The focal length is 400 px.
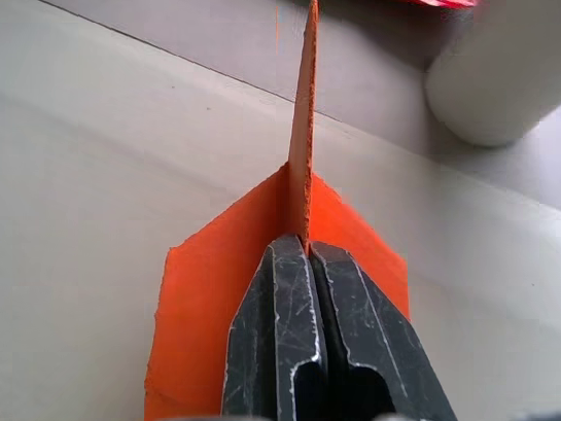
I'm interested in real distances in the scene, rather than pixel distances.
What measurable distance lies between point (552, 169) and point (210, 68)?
0.621 feet

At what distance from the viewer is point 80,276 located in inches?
6.02

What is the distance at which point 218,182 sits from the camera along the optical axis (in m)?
0.178

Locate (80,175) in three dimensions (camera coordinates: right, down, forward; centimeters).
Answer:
(-8.4, -1.5, 16.7)

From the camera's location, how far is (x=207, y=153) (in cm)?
18.2

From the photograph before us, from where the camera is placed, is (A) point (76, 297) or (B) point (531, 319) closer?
(A) point (76, 297)

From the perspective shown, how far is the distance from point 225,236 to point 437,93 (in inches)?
5.97

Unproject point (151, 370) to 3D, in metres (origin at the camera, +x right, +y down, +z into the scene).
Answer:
(-0.032, 0.040, 0.101)

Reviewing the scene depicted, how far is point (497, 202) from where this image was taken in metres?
0.201

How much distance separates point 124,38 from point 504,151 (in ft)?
0.679

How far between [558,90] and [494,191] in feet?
0.176

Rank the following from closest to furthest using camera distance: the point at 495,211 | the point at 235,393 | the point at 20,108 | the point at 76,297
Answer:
the point at 235,393 < the point at 76,297 < the point at 20,108 < the point at 495,211

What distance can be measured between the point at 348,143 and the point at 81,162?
12.1 centimetres

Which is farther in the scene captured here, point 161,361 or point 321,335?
point 161,361

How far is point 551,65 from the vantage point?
167mm

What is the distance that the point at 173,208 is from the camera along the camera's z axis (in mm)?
169

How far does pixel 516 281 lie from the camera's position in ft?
0.613

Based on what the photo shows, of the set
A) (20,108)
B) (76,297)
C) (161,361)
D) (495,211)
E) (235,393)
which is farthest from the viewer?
(495,211)

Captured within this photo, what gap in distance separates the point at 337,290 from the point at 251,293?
0.015 metres

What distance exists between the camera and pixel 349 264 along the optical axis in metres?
0.076

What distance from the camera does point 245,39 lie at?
209 mm

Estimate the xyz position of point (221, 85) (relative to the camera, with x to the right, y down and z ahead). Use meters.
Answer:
(-0.029, -0.061, 0.197)
